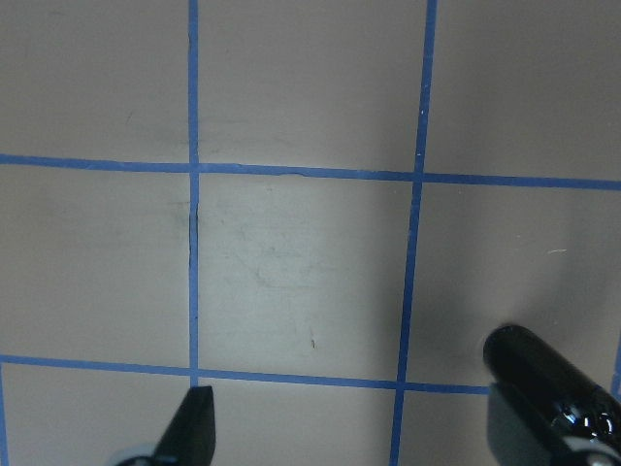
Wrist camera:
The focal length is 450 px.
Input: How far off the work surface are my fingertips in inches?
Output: 13.1 inches.
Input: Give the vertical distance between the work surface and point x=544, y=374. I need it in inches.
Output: 4.2 inches.
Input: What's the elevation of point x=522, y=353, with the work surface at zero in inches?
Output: 2.4 inches.
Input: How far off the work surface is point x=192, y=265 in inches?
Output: 0.0 inches.
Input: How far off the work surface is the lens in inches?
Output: 19.0 inches.
